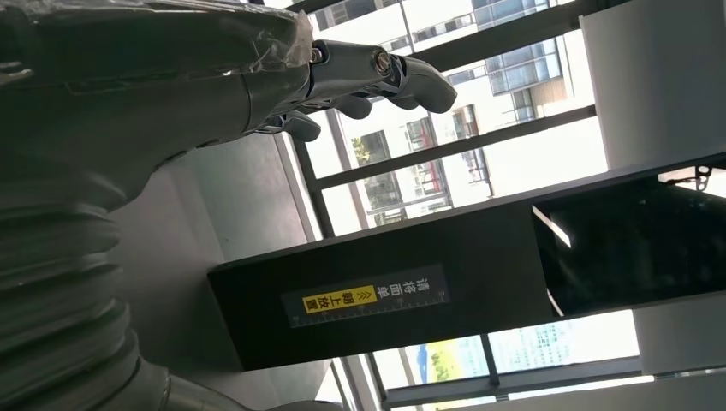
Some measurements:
the surface at <139, 326> depth - 338 mm.
